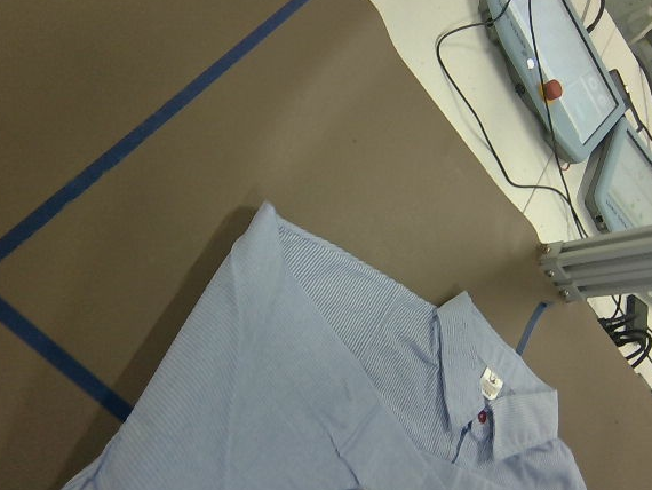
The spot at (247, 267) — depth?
38.9 centimeters
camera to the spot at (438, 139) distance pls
53.8 centimeters
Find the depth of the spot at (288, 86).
44.5 centimeters
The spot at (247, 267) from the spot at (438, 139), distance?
25.9 centimeters
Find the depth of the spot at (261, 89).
42.9 centimeters
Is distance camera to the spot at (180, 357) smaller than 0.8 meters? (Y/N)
Y
